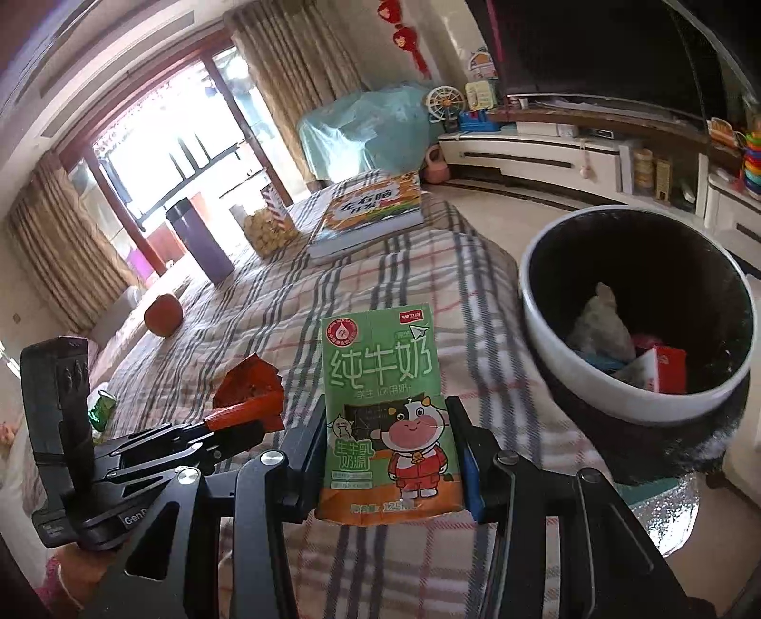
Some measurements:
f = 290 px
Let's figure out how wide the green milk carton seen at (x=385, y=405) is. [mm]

41 millimeters

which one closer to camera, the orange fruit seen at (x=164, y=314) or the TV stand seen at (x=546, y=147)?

The orange fruit

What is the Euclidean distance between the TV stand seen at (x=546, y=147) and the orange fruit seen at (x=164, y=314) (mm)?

1534 millimeters

